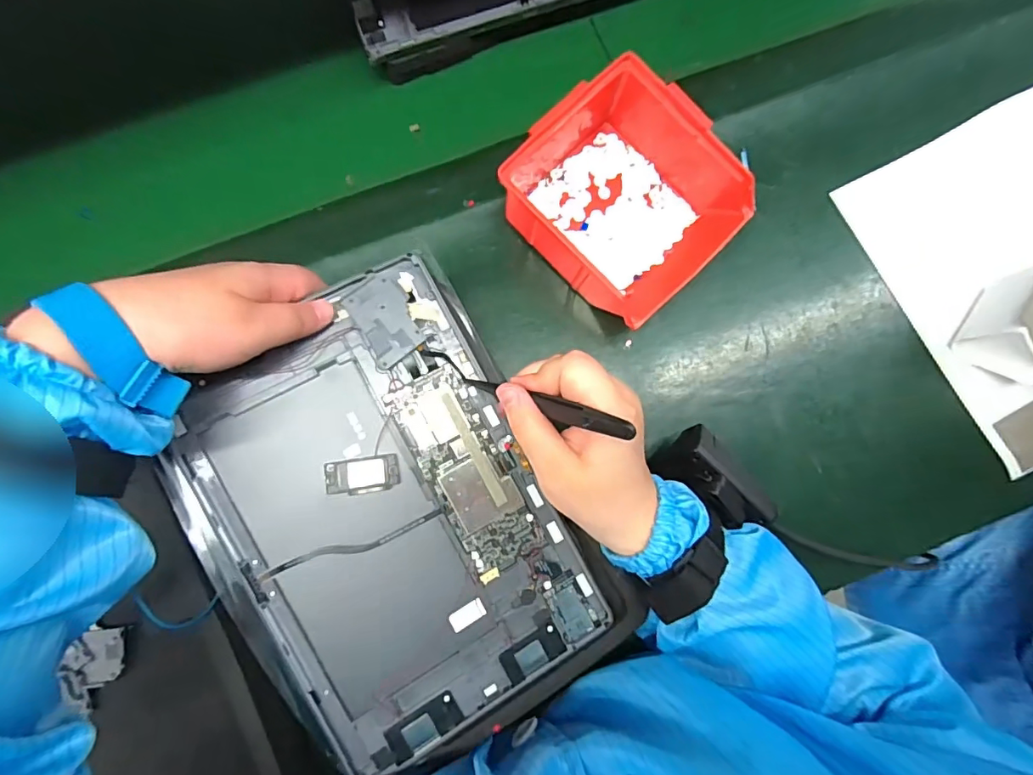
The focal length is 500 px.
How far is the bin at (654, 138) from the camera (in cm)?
33.9
